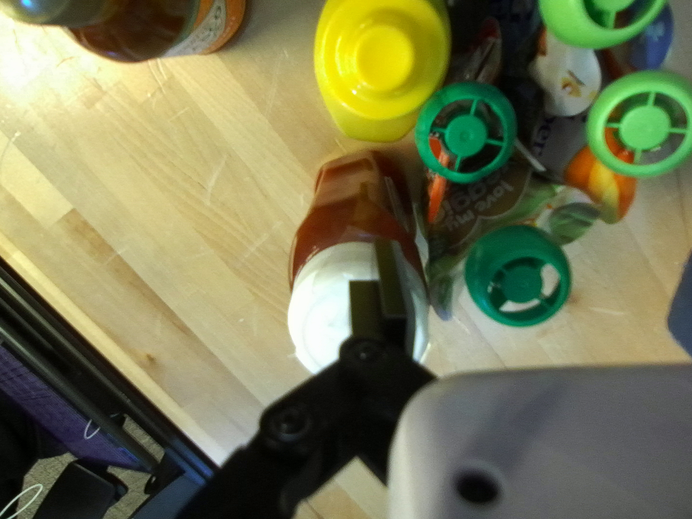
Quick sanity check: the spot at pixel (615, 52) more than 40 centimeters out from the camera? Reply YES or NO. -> NO
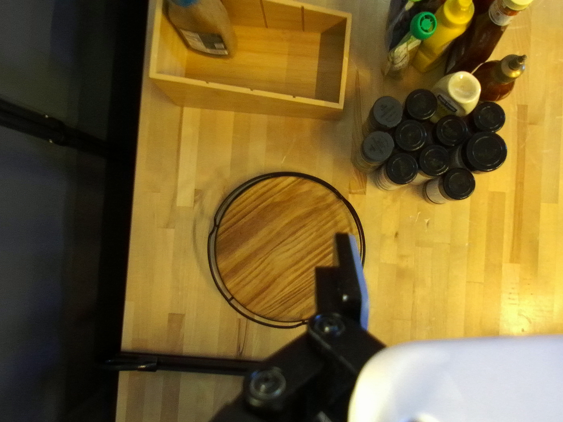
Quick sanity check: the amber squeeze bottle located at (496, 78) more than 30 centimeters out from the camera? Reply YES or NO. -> YES
